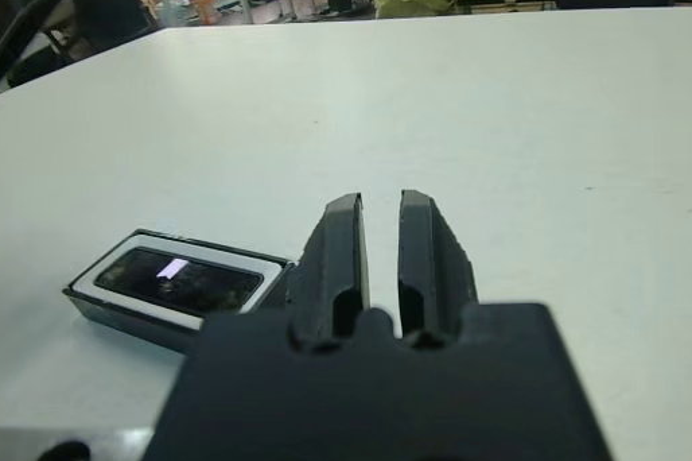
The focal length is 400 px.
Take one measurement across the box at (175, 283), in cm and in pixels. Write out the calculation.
True size ≈ 5.6 cm
Edge pixels: (162, 346), (186, 239)
Apparent size = √((186 − 162)² + (346 − 239)²) = 110 px
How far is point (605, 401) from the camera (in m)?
0.141
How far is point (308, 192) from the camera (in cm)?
27.5
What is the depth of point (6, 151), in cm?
42.5
